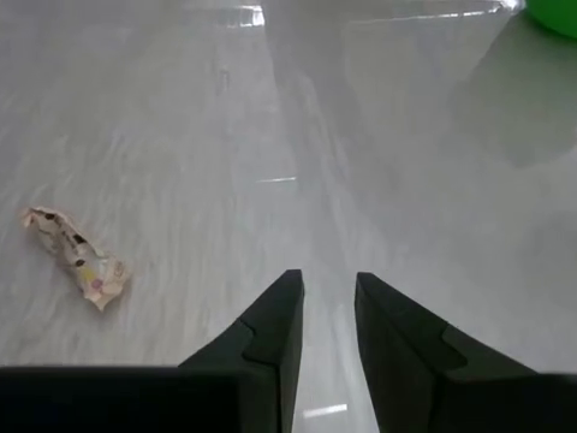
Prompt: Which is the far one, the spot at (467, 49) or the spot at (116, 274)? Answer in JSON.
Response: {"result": "spot at (467, 49)"}

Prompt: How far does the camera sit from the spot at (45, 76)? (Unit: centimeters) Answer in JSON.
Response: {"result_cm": 31.2}

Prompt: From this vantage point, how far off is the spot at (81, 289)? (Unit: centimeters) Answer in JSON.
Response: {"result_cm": 20.0}

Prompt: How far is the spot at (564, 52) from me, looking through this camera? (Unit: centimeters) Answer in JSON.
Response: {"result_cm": 37.8}

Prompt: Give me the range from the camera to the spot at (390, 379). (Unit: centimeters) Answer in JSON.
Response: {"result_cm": 7.8}

